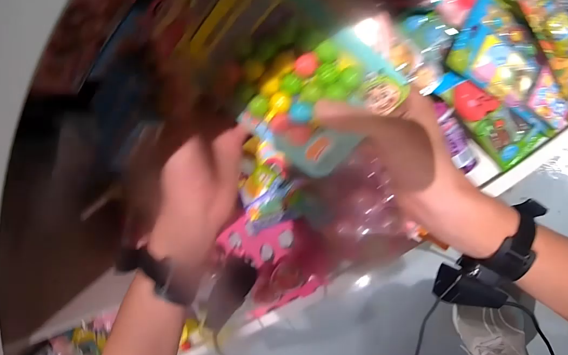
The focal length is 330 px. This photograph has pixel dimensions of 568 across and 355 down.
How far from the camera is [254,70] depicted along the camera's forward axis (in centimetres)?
24.0

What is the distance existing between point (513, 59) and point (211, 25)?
0.30 meters

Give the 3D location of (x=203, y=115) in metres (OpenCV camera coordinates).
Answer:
(-0.073, -0.053, 0.287)

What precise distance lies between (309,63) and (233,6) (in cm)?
7.6

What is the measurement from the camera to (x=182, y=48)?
0.25m

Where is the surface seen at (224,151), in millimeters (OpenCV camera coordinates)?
(-51, -22, 282)

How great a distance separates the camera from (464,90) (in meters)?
0.31

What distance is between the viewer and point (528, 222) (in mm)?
201

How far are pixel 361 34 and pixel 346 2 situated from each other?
0.03m

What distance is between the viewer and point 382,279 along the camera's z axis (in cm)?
51.7

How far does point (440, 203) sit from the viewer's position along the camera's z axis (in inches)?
8.39

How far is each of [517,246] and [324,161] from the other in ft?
0.56

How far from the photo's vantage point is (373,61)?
235mm

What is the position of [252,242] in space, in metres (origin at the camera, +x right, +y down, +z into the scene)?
(-0.050, 0.099, 0.505)

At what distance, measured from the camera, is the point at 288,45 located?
0.23 meters

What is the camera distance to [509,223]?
0.20m
